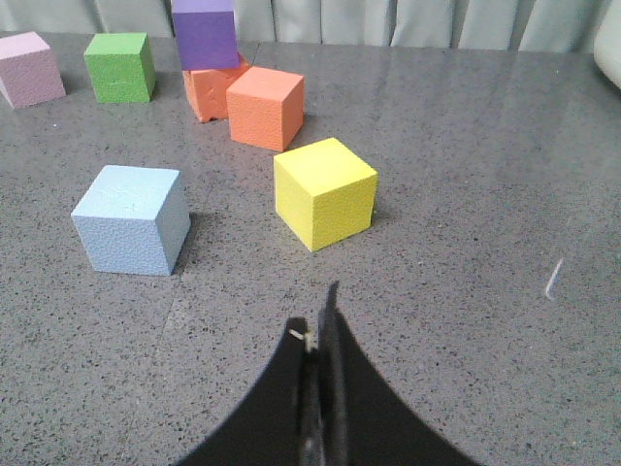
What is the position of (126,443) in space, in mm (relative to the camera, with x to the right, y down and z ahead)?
(-103, 126, 275)

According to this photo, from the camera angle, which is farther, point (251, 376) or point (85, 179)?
point (85, 179)

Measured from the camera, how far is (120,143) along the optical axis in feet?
1.652

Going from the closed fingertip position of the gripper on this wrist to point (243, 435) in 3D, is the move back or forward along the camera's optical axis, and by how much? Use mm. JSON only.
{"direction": "back", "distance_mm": 48}

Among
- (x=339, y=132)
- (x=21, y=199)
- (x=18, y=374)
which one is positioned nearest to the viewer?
(x=18, y=374)

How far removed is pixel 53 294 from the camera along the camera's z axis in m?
0.353

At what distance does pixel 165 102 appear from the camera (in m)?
0.570

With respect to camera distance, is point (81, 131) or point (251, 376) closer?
point (251, 376)

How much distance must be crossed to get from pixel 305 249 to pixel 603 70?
0.482 meters

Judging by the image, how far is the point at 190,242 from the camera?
1.300ft

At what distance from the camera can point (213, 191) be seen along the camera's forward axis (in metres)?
0.446

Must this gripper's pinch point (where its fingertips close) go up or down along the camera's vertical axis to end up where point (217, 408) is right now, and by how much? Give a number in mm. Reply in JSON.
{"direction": "down", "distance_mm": 80}

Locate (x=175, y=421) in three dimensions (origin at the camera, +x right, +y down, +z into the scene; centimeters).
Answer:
(-7.8, 11.8, 28.4)

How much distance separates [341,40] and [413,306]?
0.494 meters

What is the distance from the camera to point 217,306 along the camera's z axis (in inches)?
13.66

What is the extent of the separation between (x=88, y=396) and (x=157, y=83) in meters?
0.421

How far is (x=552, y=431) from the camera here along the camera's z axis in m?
0.282

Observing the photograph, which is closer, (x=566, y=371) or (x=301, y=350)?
(x=301, y=350)

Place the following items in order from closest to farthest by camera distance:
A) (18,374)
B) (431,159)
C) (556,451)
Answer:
(556,451) → (18,374) → (431,159)

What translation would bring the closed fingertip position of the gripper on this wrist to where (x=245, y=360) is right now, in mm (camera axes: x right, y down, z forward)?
(-43, 59, 198)

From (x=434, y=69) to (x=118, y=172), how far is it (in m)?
0.455

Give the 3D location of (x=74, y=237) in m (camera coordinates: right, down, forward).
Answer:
(-0.193, 0.013, 0.399)

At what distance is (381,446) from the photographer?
0.065 metres

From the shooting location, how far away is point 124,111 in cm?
55.3

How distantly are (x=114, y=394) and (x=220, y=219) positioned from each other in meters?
0.168

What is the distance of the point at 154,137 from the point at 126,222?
204 millimetres

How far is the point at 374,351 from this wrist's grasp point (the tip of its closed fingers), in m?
0.215
